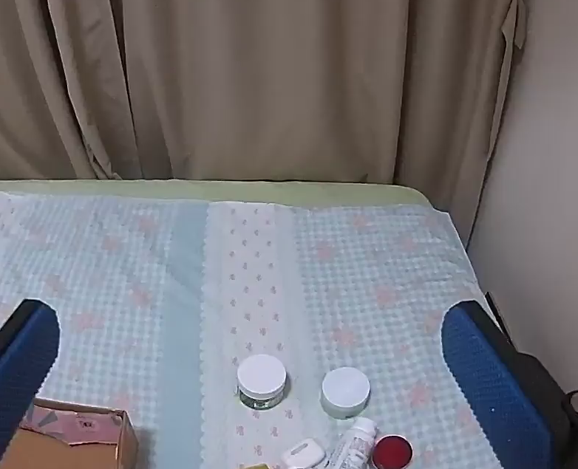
[INFO] viewer distance to the blue-checked bed at 137,263: 80.3 cm.
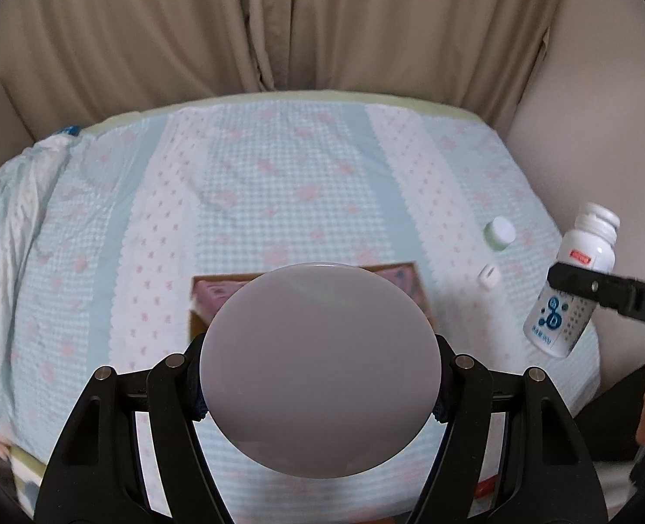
[INFO] viewer distance to the cardboard box at 199,313: 32.1 cm.
